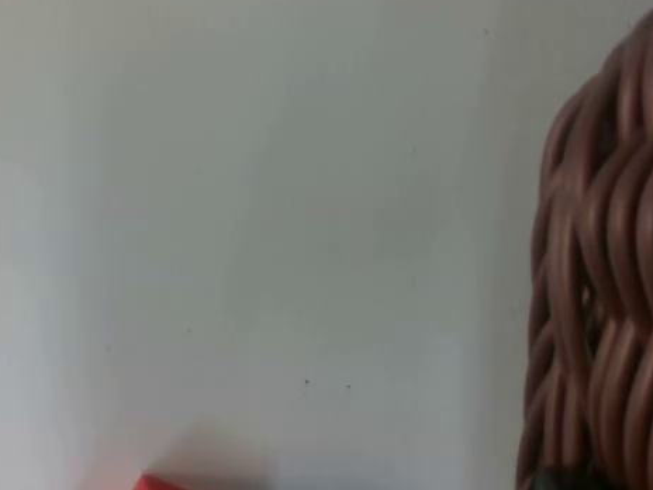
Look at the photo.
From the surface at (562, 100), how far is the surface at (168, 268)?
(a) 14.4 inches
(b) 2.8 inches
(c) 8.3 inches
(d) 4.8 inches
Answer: d
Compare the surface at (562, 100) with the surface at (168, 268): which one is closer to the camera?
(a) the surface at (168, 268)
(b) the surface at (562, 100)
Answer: a
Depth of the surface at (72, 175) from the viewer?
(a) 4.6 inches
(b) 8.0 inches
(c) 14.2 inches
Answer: b
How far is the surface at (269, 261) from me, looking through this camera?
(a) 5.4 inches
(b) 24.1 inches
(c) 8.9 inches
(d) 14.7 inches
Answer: c
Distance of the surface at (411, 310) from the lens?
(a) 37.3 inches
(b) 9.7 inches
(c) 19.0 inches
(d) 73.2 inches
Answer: b
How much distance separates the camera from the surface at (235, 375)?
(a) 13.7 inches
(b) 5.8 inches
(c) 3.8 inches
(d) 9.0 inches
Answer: d
